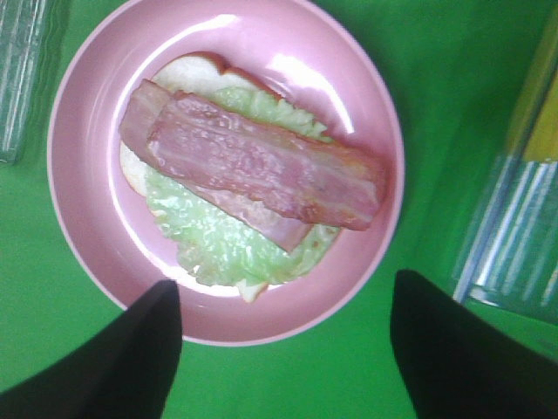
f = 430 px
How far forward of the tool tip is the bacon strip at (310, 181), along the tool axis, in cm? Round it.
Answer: 12
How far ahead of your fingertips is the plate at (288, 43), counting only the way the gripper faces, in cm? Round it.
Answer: 16
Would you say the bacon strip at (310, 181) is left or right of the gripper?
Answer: right
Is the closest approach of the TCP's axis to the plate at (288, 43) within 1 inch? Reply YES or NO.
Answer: NO
